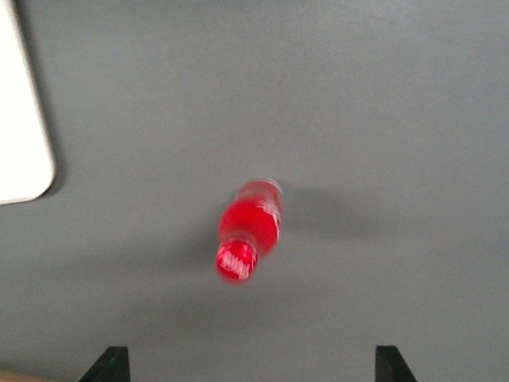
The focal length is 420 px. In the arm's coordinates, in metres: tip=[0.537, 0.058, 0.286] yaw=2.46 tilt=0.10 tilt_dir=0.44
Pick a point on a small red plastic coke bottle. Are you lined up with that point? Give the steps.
Small red plastic coke bottle: pixel (251, 223)
Going straight down, the gripper lands at: (271, 233)
Offset right in the image ≈ -0.015 m
Offset up in the image ≈ 0.010 m
Image right, in the arm's axes = (cos(yaw), sin(yaw)) = (cos(2.46), sin(2.46)) = (-0.777, 0.630)
Image up, in the arm's axes = (-sin(yaw), cos(yaw)) = (-0.630, -0.777)
Move = offset right × image right + offset up × image up = -0.015 × (-0.777, 0.630) + 0.010 × (-0.630, -0.777) = (0.005, -0.017) m
Goal = tip + move = (0.537, 0.058) + (0.005, -0.017) = (0.542, 0.041) m
Length of the move = √(0.005² + (-0.017)²) = 0.018 m
Lined up (within 0.02 m)? 0.018 < 0.02, so yes
